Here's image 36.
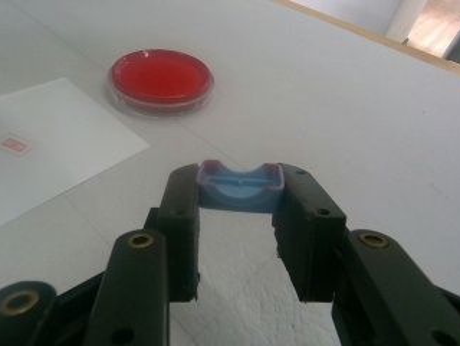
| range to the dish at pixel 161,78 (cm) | 23.3 |
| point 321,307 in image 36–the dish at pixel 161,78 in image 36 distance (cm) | 18.4 |
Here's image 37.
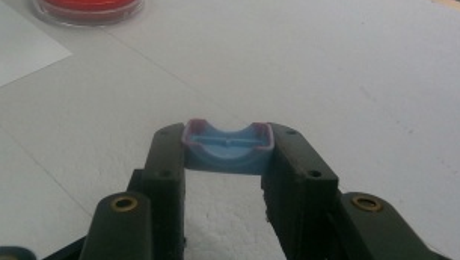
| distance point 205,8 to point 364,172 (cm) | 17.0 |
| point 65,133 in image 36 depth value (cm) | 19.2 |
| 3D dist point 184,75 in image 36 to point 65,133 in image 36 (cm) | 9.8 |
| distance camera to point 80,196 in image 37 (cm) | 13.2 |
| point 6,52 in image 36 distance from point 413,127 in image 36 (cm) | 34.2 |
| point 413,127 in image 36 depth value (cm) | 26.2 |
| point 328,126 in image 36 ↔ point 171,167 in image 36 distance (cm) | 12.9 |
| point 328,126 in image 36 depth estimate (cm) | 24.5 |
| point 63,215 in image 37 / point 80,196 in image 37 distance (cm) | 1.0 |
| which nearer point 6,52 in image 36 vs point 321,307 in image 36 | point 321,307 in image 36 |
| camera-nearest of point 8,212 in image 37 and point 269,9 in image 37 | point 8,212 in image 37 |
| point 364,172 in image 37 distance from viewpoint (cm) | 17.7 |
